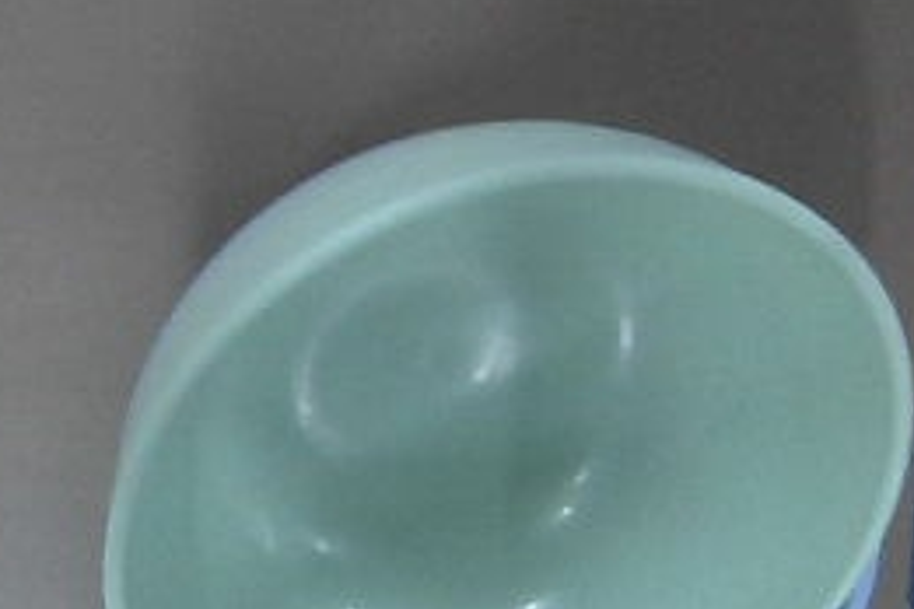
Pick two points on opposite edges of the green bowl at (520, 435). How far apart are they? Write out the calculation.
Real span: about 13.3 cm
Edge pixels: (117, 474), (901, 474)
Apparent span = 901 - 117 = 784 px
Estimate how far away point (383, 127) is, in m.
0.329
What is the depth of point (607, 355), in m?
0.319
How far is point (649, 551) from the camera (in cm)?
32.2
